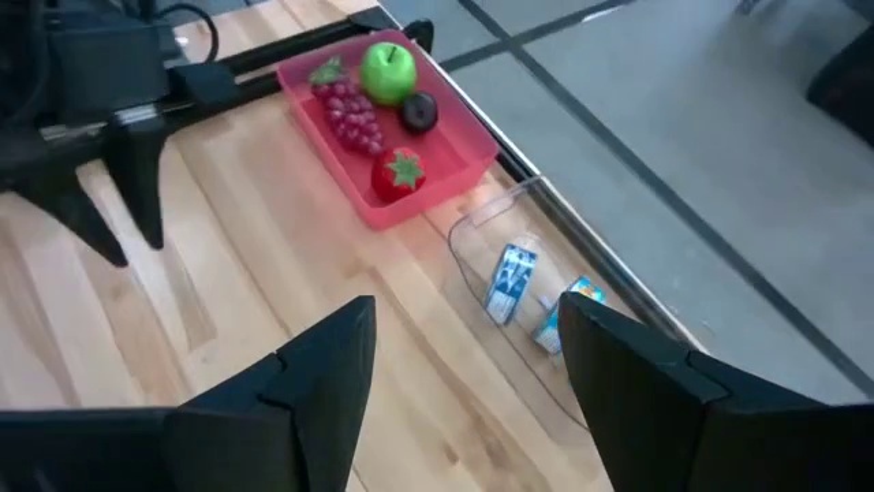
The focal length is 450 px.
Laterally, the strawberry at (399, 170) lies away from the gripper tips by 5.3 cm to the left.
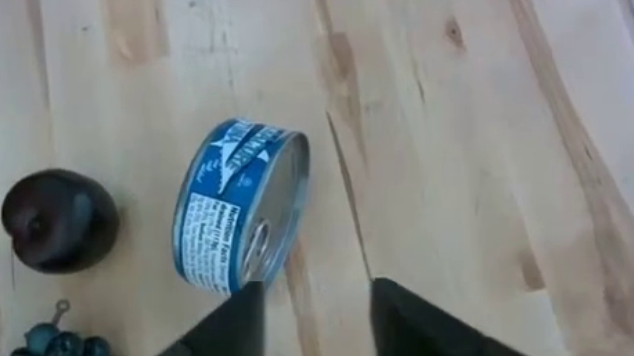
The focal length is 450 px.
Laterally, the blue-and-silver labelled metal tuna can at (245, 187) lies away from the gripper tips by 2.6 cm to the left.
